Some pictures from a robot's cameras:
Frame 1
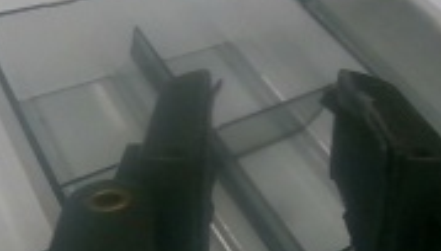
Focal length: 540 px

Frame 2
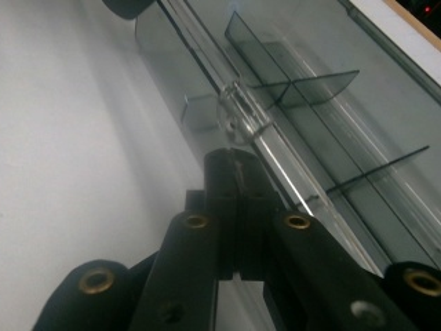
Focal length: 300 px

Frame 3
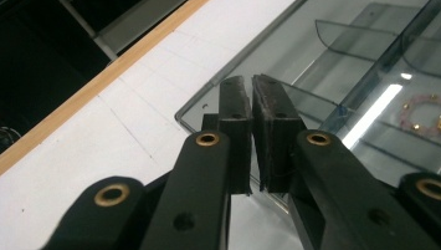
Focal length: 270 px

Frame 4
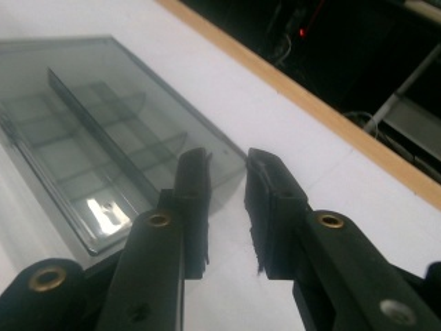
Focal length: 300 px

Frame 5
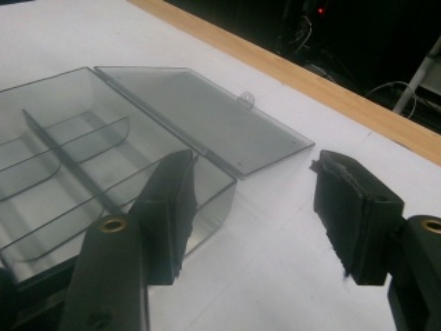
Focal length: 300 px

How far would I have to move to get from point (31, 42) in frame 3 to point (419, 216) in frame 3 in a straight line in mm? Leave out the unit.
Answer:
1608
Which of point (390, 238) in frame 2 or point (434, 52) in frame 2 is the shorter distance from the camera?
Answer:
point (390, 238) in frame 2
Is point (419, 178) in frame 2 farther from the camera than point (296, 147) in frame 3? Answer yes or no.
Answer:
yes
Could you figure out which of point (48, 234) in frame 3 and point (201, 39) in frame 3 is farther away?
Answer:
point (201, 39) in frame 3
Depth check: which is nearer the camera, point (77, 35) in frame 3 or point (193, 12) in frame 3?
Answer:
point (193, 12) in frame 3
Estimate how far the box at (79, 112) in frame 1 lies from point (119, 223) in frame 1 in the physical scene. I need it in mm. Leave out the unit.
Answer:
156
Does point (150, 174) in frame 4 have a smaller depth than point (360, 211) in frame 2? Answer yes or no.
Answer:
no
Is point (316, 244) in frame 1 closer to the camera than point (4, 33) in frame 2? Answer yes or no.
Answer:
no
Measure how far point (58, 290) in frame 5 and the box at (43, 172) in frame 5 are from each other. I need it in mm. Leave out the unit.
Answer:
202
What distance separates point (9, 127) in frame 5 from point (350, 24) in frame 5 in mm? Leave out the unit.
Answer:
1765
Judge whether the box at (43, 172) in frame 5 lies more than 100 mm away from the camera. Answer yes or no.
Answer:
yes
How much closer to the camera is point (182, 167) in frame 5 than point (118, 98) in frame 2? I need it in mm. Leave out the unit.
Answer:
61
